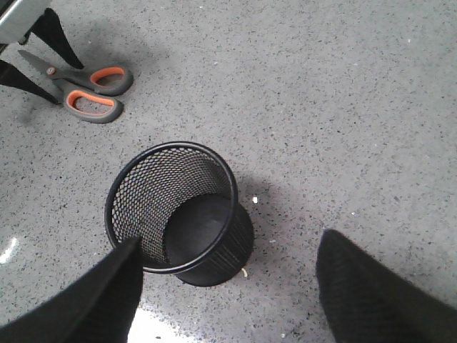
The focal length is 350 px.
Please give the horizontal and the vertical move that line up the jaws with the scissors. Report lengths in cm. Reply in plain English.
Answer: Aligning the claw with the scissors in the gripper's frame takes 17.9 cm left and 1.1 cm up.
Robot, how far forward along the tool axis is the scissors from your fingertips in cm? Reply in plain English.
Answer: Moving straight along its axis, the tool tip reaches the level of the scissors after 32.8 cm.
